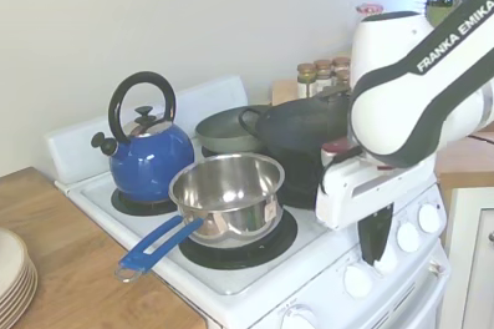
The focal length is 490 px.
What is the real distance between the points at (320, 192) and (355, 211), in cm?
5.2
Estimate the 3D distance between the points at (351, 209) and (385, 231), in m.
0.10
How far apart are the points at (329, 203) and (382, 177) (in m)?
0.09
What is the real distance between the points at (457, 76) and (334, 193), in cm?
23.0
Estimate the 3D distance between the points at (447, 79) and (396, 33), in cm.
14.4
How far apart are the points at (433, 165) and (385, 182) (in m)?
0.10
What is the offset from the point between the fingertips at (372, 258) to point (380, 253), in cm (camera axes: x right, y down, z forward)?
0.7, -1.1, -1.3
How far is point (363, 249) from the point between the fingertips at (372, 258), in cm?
2.0
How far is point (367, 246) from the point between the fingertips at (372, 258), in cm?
3.0
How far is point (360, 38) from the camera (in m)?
0.56
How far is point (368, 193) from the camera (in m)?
0.62
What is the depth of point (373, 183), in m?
0.62
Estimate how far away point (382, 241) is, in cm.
67.9
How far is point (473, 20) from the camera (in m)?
0.38
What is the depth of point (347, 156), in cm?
59.1
